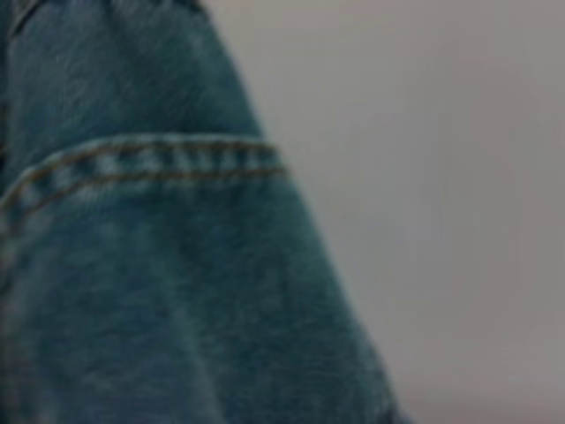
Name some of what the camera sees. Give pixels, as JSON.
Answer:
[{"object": "shorts", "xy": [160, 292]}]

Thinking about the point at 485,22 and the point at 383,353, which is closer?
the point at 485,22

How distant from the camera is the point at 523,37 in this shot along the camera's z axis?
26.2cm

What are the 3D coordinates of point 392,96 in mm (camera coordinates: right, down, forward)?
(58, -66, 301)

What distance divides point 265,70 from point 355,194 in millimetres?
95

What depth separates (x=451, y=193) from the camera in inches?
12.06

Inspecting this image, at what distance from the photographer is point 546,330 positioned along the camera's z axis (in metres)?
0.314

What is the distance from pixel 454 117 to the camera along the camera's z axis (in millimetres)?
290

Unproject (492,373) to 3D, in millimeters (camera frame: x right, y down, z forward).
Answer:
(128, 100, 339)

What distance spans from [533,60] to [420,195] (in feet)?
0.302

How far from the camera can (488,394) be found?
345 millimetres

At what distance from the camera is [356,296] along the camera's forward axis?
36.1 centimetres

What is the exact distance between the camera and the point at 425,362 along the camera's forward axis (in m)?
0.357

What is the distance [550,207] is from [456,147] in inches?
2.26

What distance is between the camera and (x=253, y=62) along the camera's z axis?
13.01 inches

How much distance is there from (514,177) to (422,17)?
0.321ft
